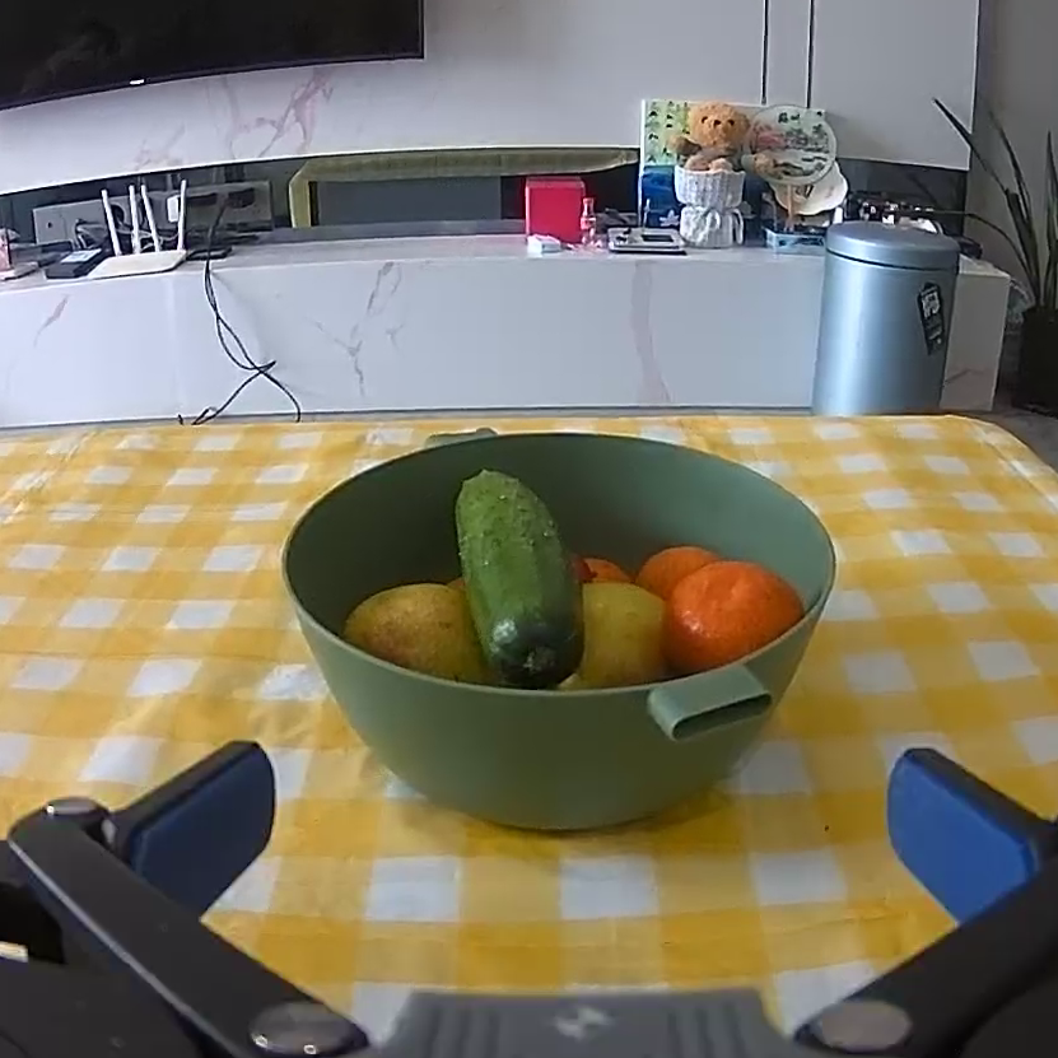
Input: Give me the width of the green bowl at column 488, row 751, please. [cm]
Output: 15.5cm
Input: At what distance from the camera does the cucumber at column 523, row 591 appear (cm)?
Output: 29.0cm
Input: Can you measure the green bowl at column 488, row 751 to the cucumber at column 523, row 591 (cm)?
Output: 5.0cm
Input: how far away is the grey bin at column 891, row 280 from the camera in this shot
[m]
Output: 1.529m
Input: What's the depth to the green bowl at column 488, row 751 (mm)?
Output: 271mm
